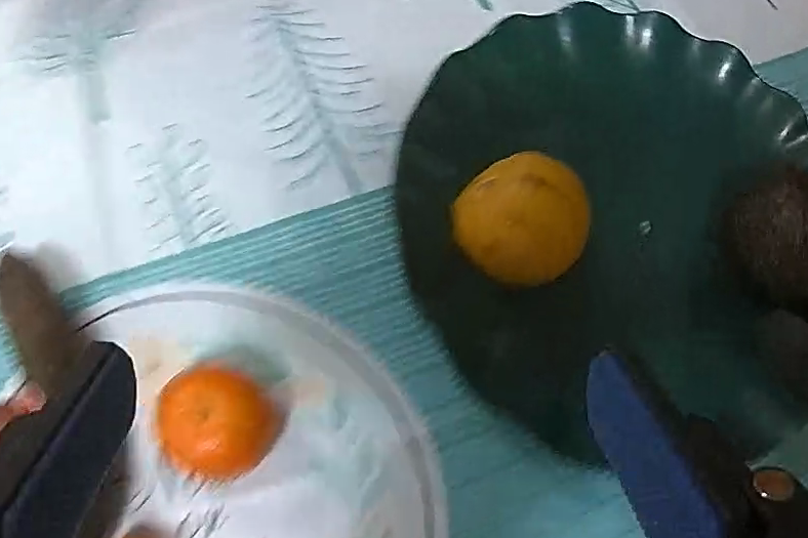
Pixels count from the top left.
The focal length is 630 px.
If the image were displayed upside down on a monitor, which of the mandarin at [213, 418] or the yellow-orange citrus would a viewer see further up the screen?
Answer: the mandarin
Working right-to-left across the frame, which of the long dark fruit at [30, 319] and the yellow-orange citrus gets handled last, the long dark fruit at [30, 319] or the yellow-orange citrus?
Answer: the long dark fruit
To pan the camera from the yellow-orange citrus toward the dark avocado, which way should it not turn, left or right?
Answer: left
A box must be placed so both the dark avocado and the long dark fruit at [30, 319] are to its right in the image. Which one should it sit just beside, the dark avocado or the long dark fruit at [30, 319]?
Answer: the long dark fruit
Is the dark green scalloped bowl at [615, 41] more or less of a hazard to an arm working on the right side of the view than to one on the left?
Answer: more
